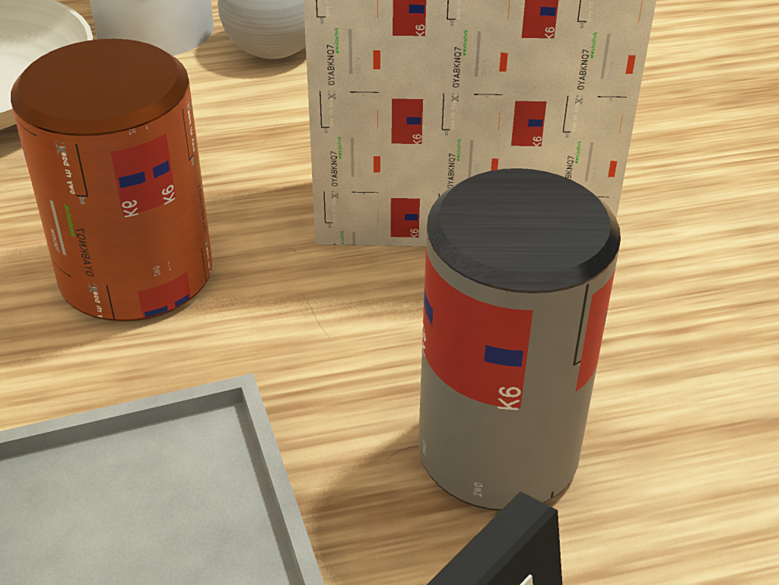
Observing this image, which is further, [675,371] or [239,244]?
[239,244]

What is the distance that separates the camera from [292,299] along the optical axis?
52.3 cm

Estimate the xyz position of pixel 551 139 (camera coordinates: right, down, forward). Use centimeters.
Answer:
(7.5, -7.1, 50.8)

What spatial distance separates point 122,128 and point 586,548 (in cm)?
24.6

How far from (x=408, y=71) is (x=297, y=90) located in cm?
19.1

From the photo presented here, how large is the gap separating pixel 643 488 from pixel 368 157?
19.7 cm

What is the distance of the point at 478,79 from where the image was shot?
0.49 meters

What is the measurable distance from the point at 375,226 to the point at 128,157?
140 millimetres

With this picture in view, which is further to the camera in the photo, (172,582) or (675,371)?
(675,371)

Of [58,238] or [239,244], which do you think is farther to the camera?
[239,244]

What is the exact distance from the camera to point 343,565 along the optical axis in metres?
0.41

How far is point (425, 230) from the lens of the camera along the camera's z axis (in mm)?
546

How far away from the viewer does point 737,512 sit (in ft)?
1.42

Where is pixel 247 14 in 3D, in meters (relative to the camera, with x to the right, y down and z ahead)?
(-0.084, -0.164, 0.650)

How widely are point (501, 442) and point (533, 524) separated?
8.44 inches

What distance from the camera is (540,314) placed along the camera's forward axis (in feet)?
1.17

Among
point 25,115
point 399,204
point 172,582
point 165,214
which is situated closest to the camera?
point 172,582

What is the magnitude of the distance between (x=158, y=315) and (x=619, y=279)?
222 mm

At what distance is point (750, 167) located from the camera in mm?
607

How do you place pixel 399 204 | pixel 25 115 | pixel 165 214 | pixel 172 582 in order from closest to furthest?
pixel 172 582
pixel 25 115
pixel 165 214
pixel 399 204

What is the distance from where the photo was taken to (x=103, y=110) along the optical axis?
443mm

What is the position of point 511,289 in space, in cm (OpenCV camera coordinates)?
(3.9, -0.1, 35.1)

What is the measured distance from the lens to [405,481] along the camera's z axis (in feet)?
1.45
